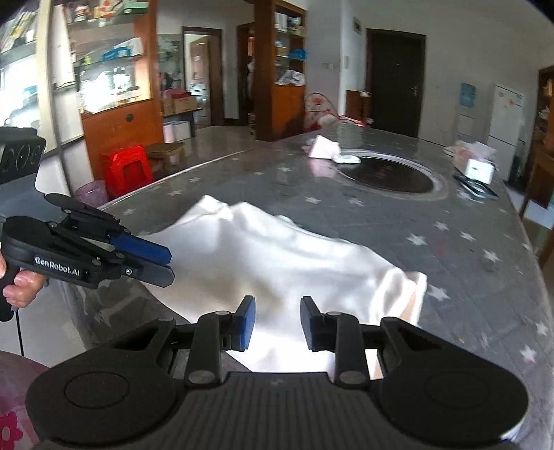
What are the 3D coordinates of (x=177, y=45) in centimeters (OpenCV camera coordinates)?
(-174.8, -341.0, 332.6)

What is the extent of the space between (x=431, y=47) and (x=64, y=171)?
16.402ft

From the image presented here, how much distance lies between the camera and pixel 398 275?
21.2 cm

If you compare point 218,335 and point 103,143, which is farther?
point 103,143

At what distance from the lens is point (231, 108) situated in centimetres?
441.5

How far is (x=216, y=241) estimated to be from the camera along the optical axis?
0.876 ft

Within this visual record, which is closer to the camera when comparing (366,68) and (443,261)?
(443,261)

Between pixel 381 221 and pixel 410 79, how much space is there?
451.5 cm

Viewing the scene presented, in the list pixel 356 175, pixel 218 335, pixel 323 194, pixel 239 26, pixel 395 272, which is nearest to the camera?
pixel 218 335

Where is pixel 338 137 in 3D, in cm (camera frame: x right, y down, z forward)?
(21.0, -34.4, 80.3)

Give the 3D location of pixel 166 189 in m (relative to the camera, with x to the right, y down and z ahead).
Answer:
(-0.205, -0.093, 0.444)

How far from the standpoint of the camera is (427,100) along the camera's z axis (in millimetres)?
3279

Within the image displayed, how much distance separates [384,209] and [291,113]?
143.94 inches

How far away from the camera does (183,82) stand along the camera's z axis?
390.8cm

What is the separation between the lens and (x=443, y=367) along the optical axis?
5.0cm

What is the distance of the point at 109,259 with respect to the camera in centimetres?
15.8

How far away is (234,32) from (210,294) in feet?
17.079

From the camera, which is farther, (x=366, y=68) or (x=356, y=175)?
(x=366, y=68)

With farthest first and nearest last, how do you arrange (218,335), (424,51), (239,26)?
(239,26) → (424,51) → (218,335)

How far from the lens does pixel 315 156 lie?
1.895 feet

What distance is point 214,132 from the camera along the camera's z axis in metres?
4.227

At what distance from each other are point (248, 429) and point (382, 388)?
0.031 meters

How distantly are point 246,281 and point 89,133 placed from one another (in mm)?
2040
